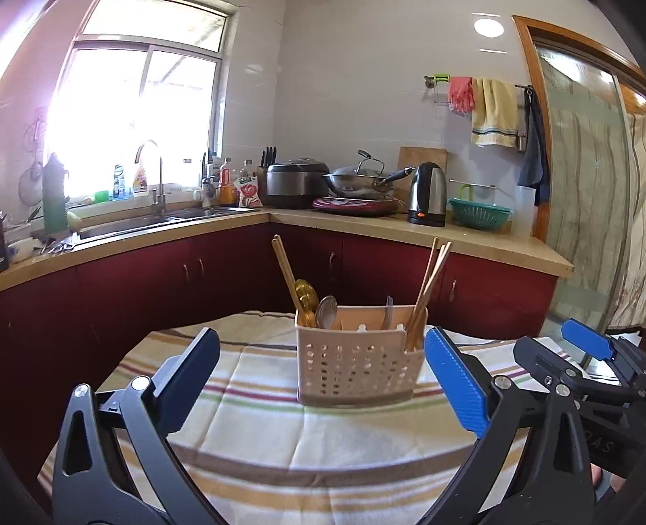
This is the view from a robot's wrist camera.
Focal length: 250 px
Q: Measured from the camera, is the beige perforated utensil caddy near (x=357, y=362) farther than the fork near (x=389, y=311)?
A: no
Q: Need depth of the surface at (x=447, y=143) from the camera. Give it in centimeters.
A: 104.6 centimeters
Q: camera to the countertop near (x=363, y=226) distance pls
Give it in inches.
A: 31.3 inches
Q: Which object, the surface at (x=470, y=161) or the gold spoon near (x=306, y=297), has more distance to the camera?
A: the surface at (x=470, y=161)
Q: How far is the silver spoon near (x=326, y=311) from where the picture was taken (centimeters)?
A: 33.0 centimeters
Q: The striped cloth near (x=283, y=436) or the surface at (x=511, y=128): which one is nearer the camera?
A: the striped cloth near (x=283, y=436)
